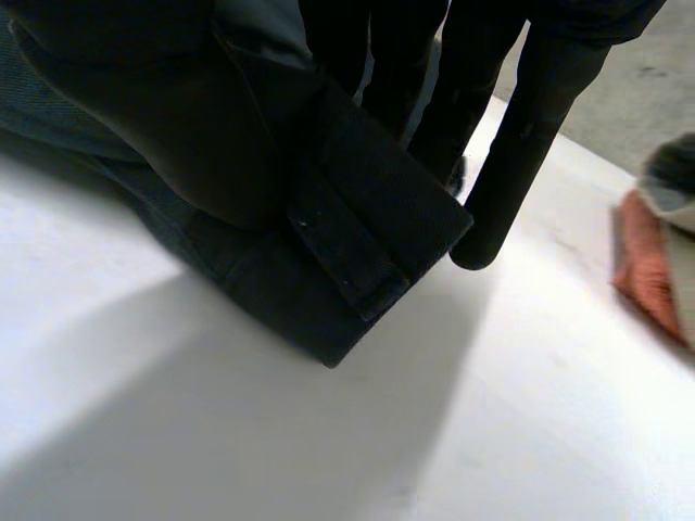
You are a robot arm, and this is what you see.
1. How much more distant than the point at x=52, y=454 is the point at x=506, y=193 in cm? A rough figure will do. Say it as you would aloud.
Four centimetres.
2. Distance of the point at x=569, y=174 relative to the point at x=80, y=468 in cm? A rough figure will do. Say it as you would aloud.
Forty-four centimetres.
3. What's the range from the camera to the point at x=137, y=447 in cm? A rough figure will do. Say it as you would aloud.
Nine centimetres.
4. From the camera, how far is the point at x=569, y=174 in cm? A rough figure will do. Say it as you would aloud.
Forty-one centimetres.
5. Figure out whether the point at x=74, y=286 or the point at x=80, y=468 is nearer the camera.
The point at x=80, y=468.
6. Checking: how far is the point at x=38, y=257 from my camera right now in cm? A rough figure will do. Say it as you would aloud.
Eleven centimetres.
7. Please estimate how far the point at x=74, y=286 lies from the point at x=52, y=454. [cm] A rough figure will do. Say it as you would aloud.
Four centimetres.
